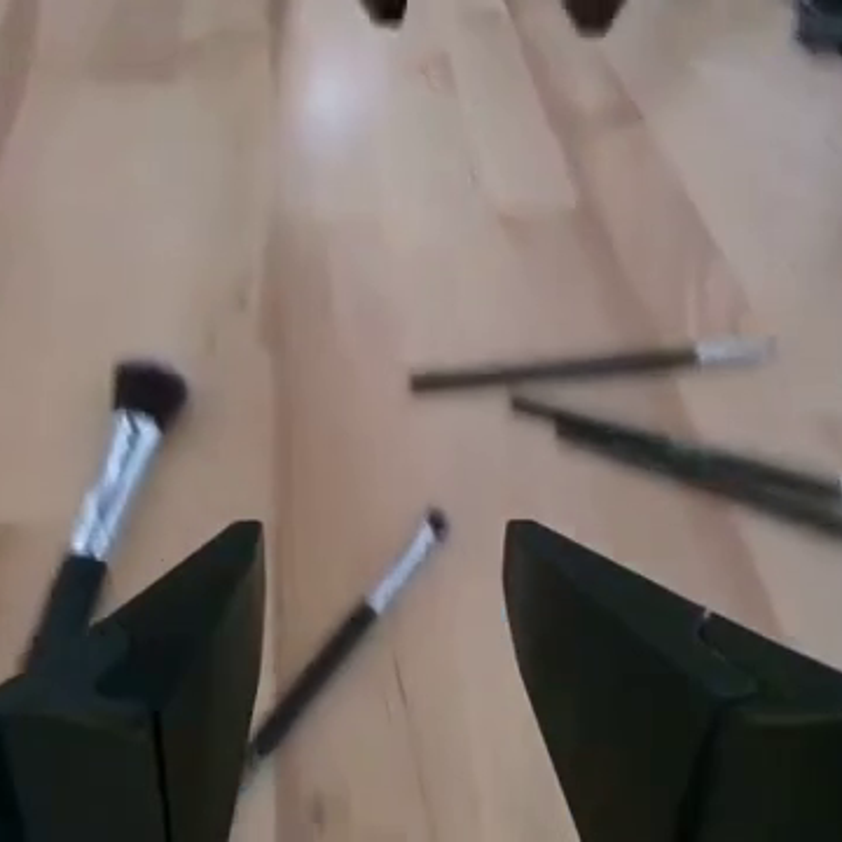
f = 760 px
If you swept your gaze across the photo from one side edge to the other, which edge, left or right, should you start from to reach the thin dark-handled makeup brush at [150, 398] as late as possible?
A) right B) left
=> A
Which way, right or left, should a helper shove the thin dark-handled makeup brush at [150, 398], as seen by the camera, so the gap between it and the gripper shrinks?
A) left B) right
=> B
